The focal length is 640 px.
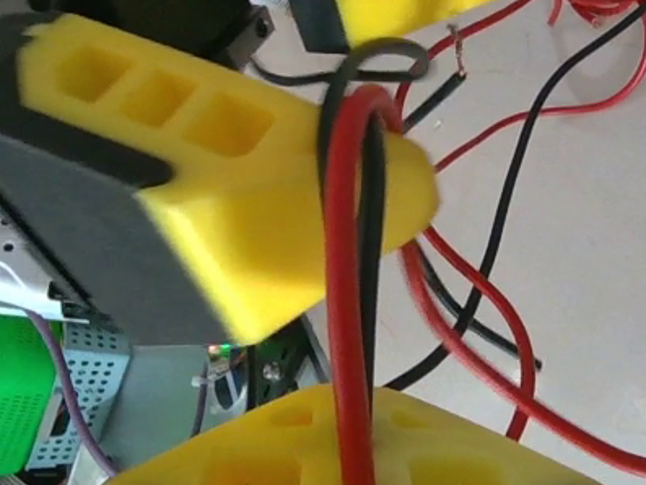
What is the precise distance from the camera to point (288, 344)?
0.444 m

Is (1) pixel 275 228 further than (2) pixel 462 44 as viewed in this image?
No

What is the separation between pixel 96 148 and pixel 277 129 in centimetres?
2.4

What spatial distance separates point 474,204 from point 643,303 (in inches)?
4.09

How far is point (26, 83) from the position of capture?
0.300 feet

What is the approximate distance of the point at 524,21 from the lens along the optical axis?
0.969ft

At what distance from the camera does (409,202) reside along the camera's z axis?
0.091 meters

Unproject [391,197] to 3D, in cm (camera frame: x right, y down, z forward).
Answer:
(1.0, -0.6, 8.9)

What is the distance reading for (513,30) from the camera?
0.302m

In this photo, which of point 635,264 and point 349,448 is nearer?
point 349,448

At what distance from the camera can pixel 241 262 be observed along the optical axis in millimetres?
87

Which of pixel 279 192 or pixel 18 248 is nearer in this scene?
pixel 279 192

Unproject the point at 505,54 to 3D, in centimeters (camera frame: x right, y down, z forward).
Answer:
(8.9, -9.2, 30.4)

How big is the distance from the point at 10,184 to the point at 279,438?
0.178ft

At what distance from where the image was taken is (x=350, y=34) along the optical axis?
0.172m

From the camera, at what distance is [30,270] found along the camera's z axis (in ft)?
1.370

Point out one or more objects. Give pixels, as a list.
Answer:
- cables [353, 288]

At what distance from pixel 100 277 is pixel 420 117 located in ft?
0.877
